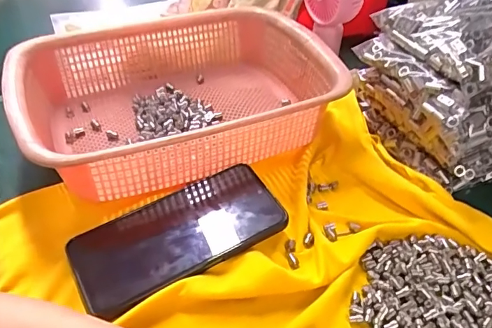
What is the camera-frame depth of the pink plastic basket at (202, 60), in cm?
43.5
